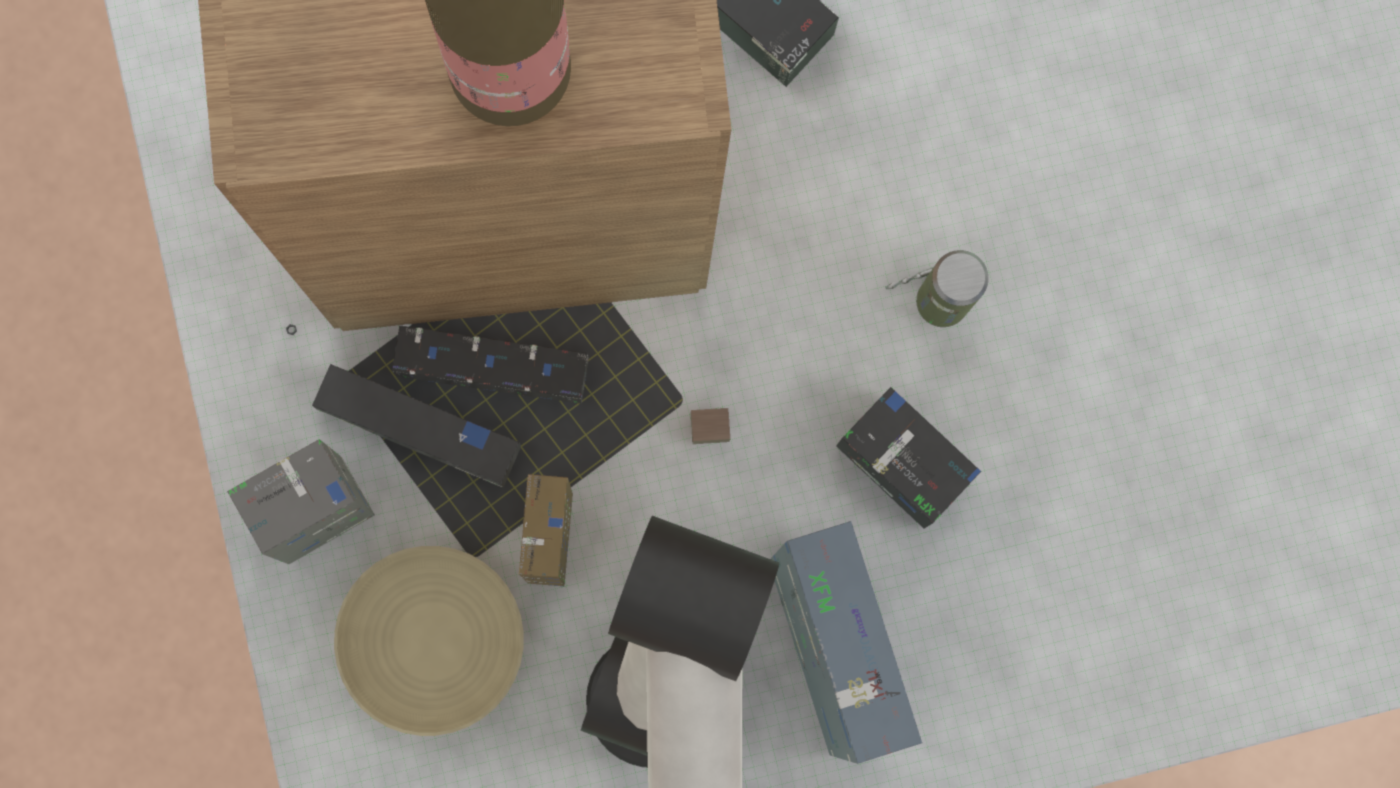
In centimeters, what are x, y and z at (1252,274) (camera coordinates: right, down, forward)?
(55.2, -11.9, 225.7)

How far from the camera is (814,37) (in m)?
2.213

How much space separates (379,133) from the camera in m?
1.608

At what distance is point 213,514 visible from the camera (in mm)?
3116

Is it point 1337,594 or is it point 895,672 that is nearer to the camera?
point 895,672

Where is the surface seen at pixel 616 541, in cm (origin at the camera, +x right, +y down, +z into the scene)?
(-8.2, 14.4, 220.5)

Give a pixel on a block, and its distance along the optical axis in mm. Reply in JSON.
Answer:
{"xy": [710, 426], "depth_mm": 2195}

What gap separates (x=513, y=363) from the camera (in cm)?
218.4

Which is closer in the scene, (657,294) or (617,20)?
(617,20)

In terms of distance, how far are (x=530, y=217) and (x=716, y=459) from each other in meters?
0.482

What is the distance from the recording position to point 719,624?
171.0cm

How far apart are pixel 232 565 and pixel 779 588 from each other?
53.1 cm

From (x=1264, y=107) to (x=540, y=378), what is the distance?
0.781 m

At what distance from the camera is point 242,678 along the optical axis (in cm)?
308.7

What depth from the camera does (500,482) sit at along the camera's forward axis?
7.122 ft

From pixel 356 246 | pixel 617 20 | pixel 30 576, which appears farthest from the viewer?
pixel 30 576

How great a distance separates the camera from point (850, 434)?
84.80 inches

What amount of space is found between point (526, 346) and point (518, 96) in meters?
0.671
